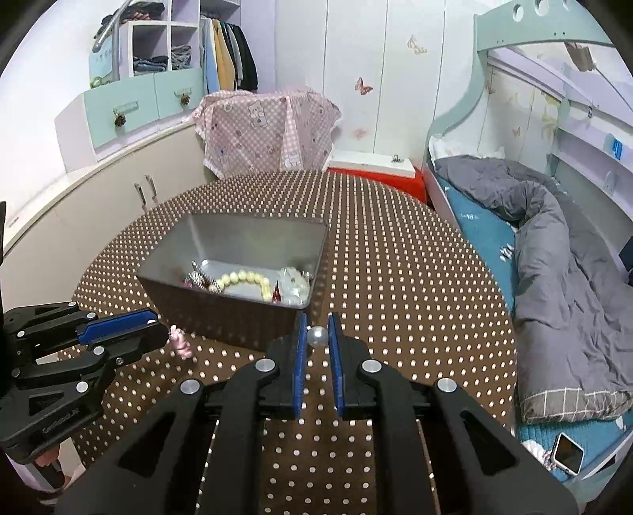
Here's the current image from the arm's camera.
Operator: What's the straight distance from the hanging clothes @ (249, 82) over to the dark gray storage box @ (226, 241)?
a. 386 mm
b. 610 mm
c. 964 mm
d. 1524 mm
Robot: d.
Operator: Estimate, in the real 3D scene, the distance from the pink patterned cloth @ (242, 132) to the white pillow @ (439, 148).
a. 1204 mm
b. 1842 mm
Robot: a.
